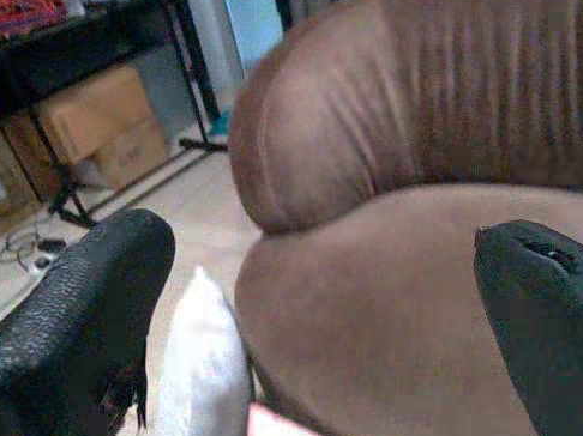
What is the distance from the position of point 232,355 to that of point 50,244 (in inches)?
48.31

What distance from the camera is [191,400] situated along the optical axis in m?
0.665

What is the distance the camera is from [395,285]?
654 millimetres

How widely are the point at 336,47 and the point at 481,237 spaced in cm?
79.2

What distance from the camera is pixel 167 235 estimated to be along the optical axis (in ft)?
0.330

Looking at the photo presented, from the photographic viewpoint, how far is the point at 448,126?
33.53 inches

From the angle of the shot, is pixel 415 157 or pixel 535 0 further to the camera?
pixel 415 157

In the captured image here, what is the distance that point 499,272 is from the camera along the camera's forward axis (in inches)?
3.61

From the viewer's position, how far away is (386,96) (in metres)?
0.857

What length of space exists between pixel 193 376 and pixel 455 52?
0.658m

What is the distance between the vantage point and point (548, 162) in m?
0.800

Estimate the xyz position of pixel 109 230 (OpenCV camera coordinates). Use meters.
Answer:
(-0.033, 0.002, 0.088)

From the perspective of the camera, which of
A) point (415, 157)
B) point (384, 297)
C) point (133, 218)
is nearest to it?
point (133, 218)

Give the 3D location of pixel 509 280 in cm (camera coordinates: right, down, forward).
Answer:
(3.8, 1.1, 8.7)

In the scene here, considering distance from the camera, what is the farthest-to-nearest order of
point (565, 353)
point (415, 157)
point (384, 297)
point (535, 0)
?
point (415, 157)
point (535, 0)
point (384, 297)
point (565, 353)

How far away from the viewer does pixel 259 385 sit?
2.294ft

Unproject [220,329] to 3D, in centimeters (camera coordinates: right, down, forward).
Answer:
(-10.5, 16.5, 72.5)

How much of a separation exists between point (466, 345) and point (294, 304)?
235 mm

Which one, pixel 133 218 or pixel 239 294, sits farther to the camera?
pixel 239 294

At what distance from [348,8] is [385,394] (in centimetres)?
65.6

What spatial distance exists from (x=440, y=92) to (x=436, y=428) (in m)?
0.553

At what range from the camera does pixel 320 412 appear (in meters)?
0.588
